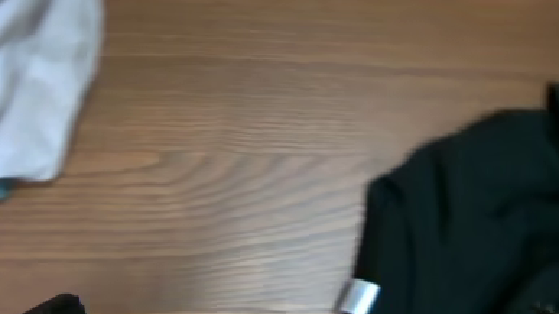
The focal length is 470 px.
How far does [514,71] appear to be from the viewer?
0.452m

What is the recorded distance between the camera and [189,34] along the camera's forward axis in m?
0.422

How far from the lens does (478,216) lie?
38.6 centimetres

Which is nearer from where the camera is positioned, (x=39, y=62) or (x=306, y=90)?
(x=39, y=62)

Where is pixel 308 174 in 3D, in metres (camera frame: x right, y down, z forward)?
(0.025, 0.014, 0.395)

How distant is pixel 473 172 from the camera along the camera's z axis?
0.389 m

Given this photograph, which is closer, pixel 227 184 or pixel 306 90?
pixel 227 184

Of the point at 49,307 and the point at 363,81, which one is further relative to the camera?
the point at 363,81

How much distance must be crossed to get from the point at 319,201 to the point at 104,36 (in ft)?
0.761

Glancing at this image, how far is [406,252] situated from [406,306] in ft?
0.133

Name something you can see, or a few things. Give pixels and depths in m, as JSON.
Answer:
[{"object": "tag", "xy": [361, 298], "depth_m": 0.348}, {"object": "shirt", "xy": [499, 253], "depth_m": 0.386}]

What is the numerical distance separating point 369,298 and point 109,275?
0.631 feet

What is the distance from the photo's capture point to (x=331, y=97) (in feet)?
1.375

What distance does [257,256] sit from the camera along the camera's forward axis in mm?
369

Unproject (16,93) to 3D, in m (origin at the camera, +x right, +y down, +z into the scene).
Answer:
(-0.183, -0.045, 0.339)

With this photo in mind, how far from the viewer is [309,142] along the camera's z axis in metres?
0.404

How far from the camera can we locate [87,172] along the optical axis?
0.374 meters

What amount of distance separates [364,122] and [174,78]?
170 millimetres
